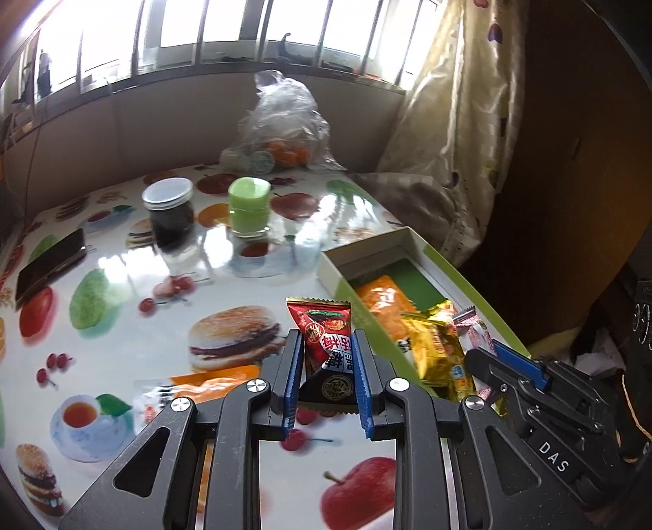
[request] Guess how far the surface at column 195, row 111 is from the lens. Use inches.
[reply] 15.5
[request] How far is the surface at column 524, row 350 from me, looking through this camera, in inches?
[reply] 8.5
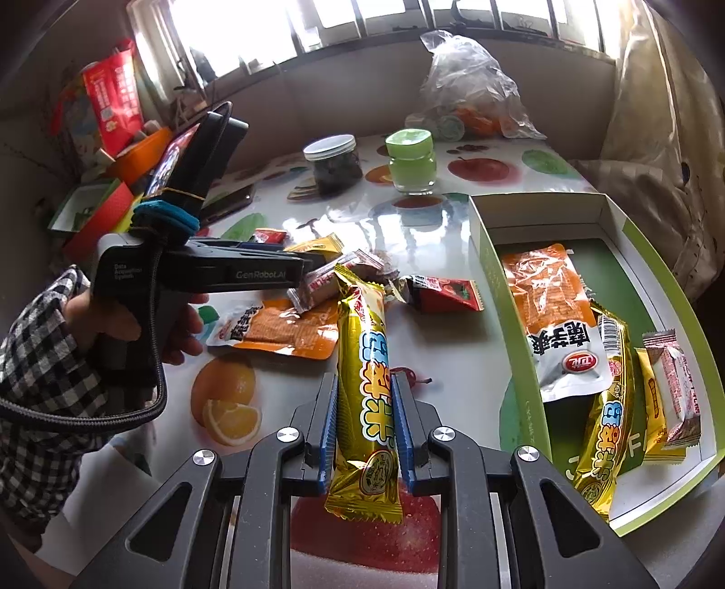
[request] Guess how far the surface at column 419, row 469 is from the lens. Use inches.
[reply] 2.7
[request] How far is the surface at column 171, row 211 from me, looking through this camera, in inches?
[reply] 4.3
